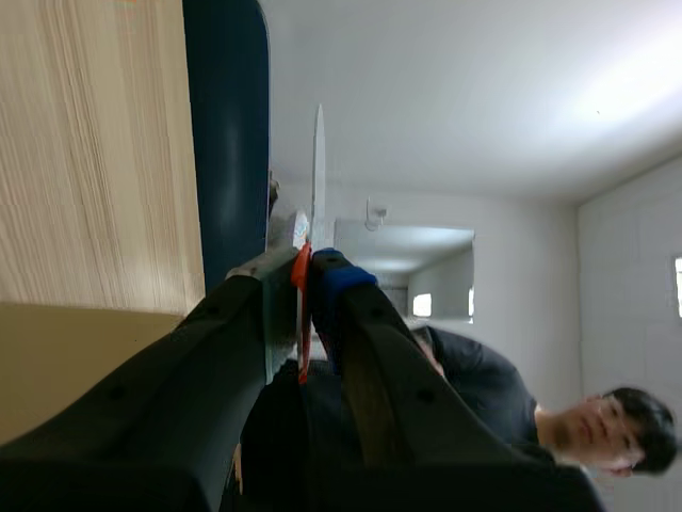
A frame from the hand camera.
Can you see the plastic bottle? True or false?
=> false
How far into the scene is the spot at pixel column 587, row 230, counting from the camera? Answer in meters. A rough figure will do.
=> Depth: 2.7 m.
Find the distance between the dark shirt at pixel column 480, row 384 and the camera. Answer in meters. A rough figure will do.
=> Somewhere near 1.0 m.
